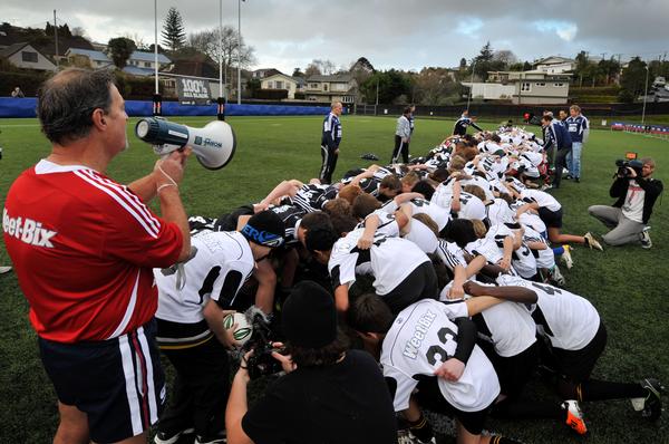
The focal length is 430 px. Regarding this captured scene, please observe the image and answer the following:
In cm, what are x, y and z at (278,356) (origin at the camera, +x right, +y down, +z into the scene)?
(-28, 66, 212)

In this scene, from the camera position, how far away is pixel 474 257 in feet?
14.3

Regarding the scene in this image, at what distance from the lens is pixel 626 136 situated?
33375 mm

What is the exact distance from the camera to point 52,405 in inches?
128

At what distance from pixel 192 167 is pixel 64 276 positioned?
1184 cm

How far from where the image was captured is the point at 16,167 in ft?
37.9

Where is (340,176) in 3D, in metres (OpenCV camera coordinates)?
(0.18, -1.35, 12.86)

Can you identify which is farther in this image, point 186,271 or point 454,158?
point 454,158

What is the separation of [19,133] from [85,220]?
2077cm

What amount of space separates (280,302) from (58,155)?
3.21 m

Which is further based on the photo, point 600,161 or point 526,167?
point 600,161

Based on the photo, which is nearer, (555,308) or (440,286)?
(555,308)

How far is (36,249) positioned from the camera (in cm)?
167

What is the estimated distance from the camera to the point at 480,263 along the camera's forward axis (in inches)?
157

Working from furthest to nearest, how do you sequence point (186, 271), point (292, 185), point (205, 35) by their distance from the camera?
1. point (205, 35)
2. point (292, 185)
3. point (186, 271)

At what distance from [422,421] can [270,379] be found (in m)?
1.33

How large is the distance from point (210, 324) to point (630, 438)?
311 cm

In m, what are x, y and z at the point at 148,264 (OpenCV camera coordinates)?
(-0.77, 0.18, 1.78)

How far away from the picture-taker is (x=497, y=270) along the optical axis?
161 inches

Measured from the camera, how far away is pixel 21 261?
174 cm

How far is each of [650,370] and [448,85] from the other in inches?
3006

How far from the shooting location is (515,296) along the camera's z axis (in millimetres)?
3098

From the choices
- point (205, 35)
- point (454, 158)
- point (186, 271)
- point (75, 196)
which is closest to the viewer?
point (75, 196)
